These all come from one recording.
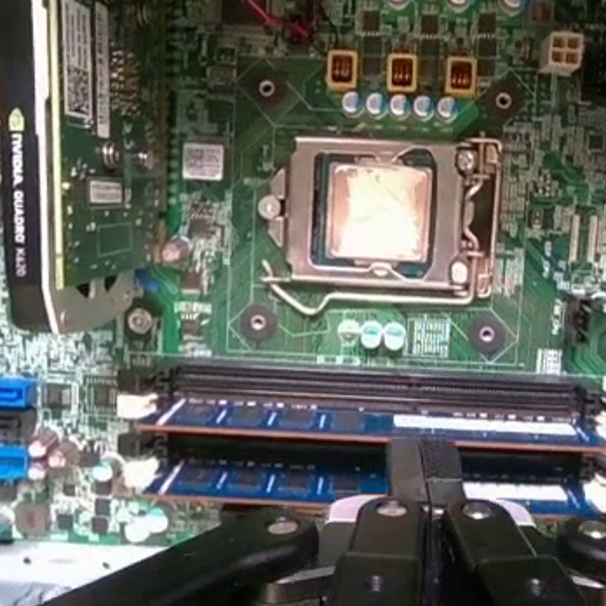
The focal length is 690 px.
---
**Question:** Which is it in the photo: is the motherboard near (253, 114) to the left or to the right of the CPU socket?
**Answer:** left

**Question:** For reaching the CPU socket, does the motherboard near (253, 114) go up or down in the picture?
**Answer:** down

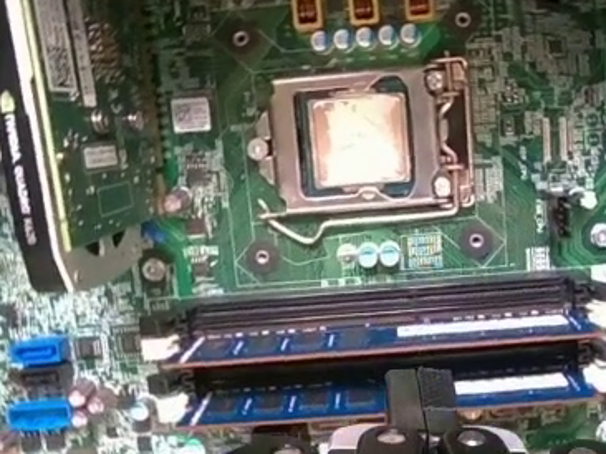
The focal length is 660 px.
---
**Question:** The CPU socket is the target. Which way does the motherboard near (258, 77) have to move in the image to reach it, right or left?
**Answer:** right

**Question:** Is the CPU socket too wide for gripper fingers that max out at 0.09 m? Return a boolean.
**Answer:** False

